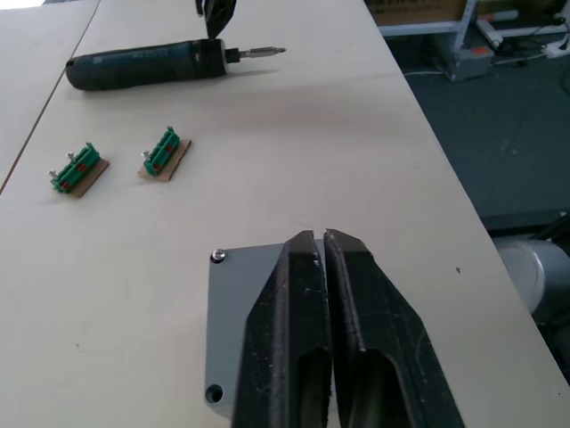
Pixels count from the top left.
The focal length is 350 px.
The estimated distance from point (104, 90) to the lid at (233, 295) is 340 mm.
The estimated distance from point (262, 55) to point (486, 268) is 309 mm.
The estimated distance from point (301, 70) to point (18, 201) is 300 mm.
